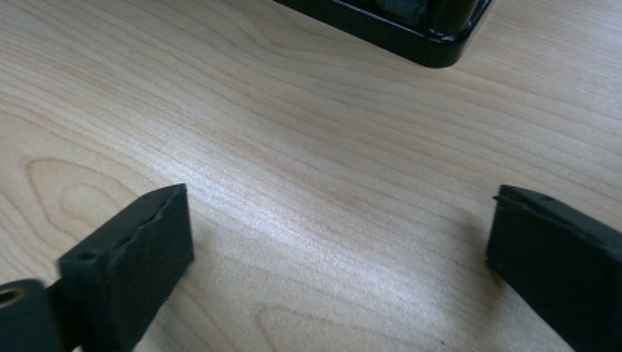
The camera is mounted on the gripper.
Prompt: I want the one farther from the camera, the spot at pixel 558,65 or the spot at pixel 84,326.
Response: the spot at pixel 558,65

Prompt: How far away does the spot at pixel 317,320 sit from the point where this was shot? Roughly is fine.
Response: about 9 cm

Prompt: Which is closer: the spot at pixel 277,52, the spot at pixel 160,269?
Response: the spot at pixel 160,269

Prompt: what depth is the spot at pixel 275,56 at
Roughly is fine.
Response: about 14 cm

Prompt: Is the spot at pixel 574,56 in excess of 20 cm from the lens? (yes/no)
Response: no

